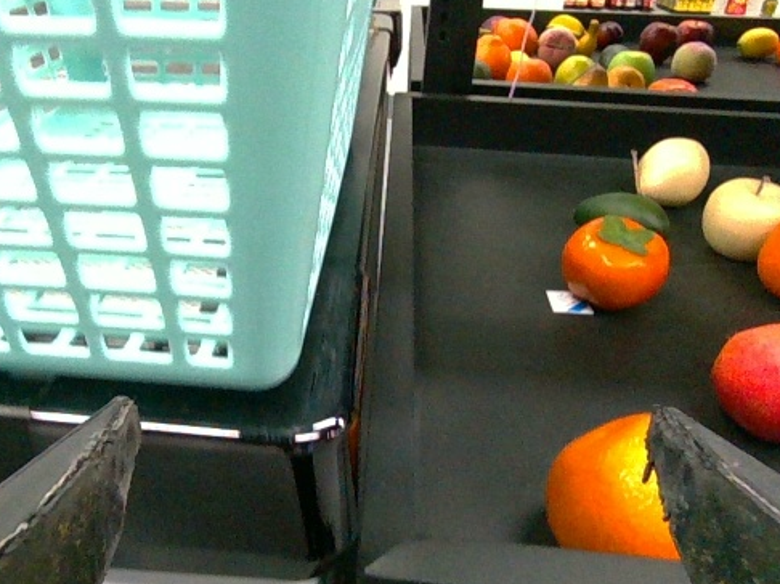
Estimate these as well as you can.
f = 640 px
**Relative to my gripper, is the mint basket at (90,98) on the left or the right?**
left

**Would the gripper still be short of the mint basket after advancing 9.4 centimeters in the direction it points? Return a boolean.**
false

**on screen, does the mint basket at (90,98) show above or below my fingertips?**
above

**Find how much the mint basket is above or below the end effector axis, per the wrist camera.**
3 centimeters up

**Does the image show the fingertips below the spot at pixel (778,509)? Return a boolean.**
false

